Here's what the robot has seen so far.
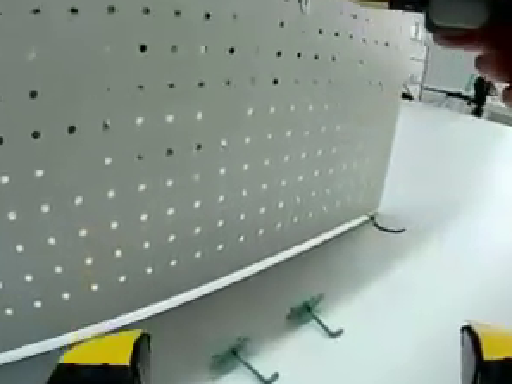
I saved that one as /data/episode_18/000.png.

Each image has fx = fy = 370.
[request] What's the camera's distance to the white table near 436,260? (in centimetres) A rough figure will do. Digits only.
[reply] 43
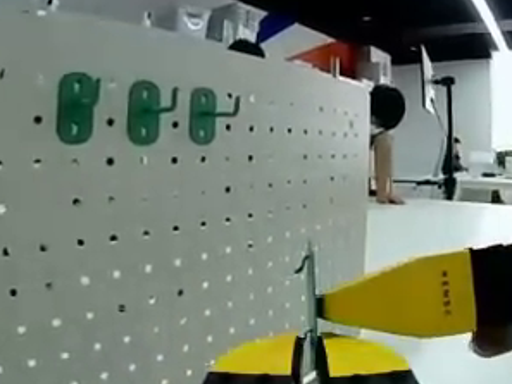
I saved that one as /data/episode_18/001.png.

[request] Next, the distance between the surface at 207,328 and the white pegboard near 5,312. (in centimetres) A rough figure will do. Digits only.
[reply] 17
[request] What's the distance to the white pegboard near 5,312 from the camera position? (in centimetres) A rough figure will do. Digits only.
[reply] 18
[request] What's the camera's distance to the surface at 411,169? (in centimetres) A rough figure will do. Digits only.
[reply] 502
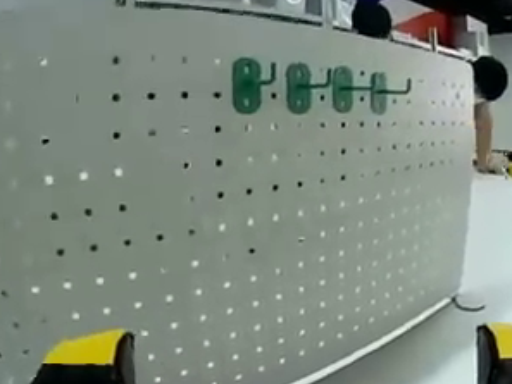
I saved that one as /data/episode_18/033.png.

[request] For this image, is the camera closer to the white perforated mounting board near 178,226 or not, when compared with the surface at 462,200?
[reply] yep
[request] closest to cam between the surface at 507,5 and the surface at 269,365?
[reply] surface at 269,365
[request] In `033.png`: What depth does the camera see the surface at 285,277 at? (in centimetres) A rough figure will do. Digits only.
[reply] 33
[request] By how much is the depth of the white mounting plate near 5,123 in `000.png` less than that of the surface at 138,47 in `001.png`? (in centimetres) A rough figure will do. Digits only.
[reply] 4
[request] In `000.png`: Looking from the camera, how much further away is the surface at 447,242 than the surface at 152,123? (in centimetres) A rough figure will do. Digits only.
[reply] 22
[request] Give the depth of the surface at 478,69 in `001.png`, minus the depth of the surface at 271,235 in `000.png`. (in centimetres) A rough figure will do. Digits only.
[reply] 425
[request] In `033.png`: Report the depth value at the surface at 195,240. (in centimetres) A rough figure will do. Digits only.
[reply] 28
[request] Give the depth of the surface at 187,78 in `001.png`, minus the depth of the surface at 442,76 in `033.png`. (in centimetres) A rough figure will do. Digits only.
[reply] -15
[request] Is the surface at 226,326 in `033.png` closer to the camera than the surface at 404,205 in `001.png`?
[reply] yep
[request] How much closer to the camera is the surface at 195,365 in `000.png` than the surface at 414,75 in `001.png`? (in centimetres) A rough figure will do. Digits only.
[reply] 472
